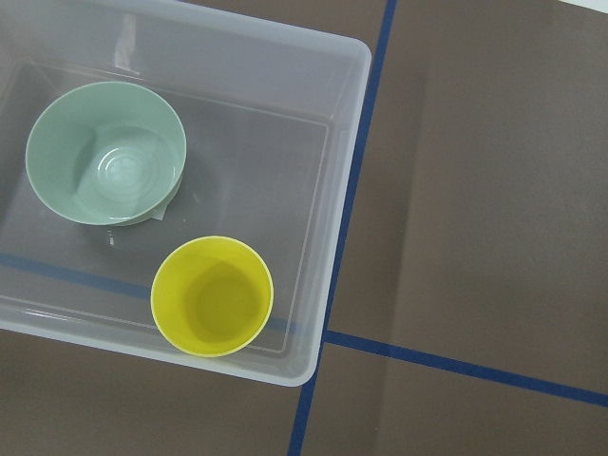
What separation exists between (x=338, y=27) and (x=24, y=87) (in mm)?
298

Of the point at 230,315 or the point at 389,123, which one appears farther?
the point at 389,123

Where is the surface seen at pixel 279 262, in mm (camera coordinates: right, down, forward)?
(-21, 27, 374)

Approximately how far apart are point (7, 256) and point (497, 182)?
427 mm

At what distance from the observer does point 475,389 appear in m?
0.36

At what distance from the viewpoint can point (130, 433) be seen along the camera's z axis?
331mm

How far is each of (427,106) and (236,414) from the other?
322 millimetres

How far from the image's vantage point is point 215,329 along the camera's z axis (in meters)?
0.35

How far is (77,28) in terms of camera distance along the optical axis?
358 mm

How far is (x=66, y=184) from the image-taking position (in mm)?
369

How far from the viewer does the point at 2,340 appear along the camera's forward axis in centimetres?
34.0

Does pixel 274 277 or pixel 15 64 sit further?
pixel 15 64

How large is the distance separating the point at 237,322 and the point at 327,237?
0.357ft

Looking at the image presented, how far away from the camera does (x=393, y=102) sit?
42.0 centimetres

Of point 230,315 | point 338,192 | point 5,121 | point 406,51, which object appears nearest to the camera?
point 338,192

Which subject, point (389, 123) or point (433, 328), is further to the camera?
point (389, 123)

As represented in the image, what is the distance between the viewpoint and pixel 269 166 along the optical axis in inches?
15.53

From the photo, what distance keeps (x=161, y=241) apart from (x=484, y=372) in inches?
11.38

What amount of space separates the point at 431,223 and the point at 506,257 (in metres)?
0.07

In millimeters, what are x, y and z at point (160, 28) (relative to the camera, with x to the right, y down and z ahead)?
(-111, -156, 341)

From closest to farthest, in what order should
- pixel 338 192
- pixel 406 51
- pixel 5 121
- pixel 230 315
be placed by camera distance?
1. pixel 338 192
2. pixel 230 315
3. pixel 5 121
4. pixel 406 51

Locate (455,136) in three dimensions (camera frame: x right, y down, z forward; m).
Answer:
(0.142, -0.089, 0.416)

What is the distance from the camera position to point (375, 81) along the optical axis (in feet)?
1.39
